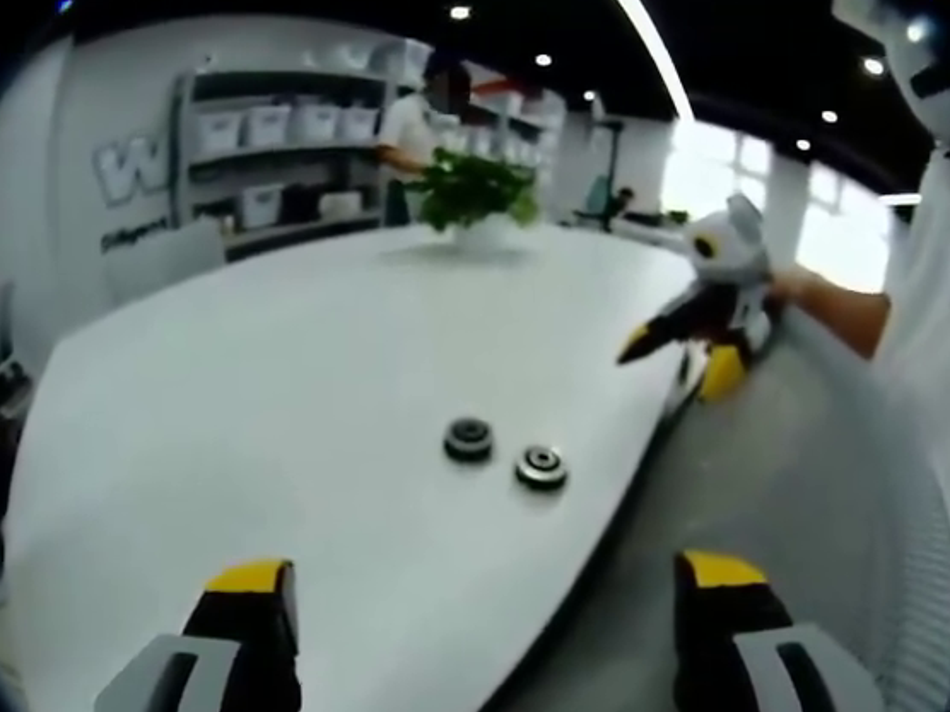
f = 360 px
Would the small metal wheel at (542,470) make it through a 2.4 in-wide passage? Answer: yes
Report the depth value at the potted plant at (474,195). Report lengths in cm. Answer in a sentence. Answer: Relative to the camera, the potted plant at (474,195) sits at a depth of 81.4 cm.
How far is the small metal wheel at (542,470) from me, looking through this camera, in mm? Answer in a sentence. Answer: The small metal wheel at (542,470) is at a depth of 275 mm.
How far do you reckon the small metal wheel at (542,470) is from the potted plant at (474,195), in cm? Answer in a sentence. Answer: The 3D distance between the small metal wheel at (542,470) and the potted plant at (474,195) comes to 77.9 cm.
